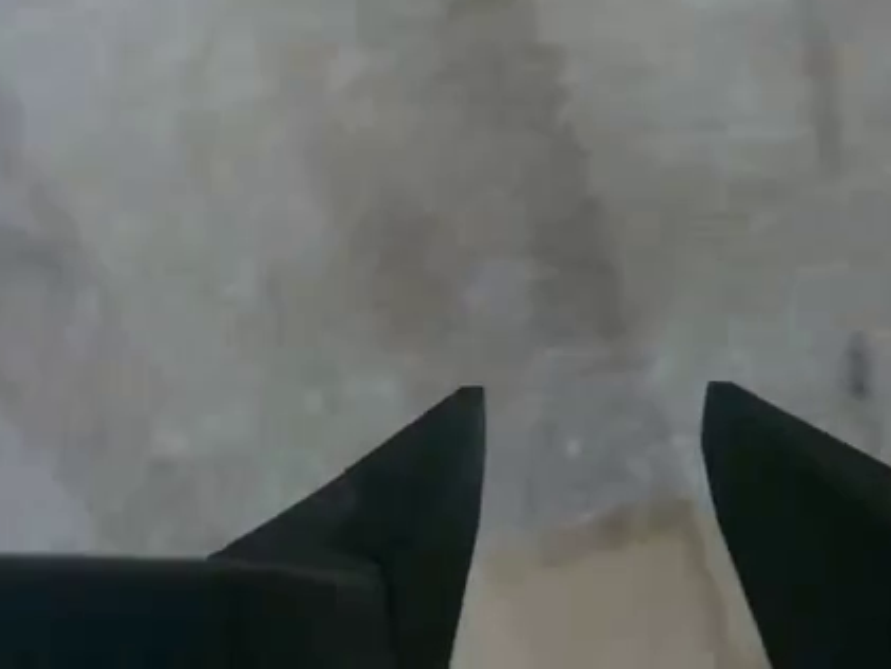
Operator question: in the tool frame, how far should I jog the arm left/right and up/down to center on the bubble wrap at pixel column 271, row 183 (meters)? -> 0.053 m to the left; 0.032 m up
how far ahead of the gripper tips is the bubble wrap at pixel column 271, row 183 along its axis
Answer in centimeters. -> 1.7 cm
